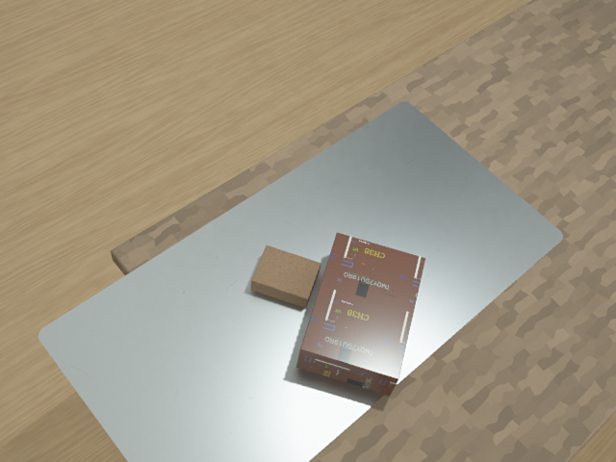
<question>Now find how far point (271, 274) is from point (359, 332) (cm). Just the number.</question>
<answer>14.1</answer>
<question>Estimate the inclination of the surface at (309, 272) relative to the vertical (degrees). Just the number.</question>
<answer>90</answer>
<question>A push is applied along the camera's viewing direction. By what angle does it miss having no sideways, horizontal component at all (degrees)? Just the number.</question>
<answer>34</answer>
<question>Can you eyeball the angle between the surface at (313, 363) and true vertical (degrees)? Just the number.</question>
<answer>0</answer>
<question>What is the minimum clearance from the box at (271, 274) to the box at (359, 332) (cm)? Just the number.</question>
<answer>0.8</answer>
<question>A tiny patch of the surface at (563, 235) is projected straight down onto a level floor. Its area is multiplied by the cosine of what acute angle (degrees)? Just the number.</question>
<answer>2</answer>
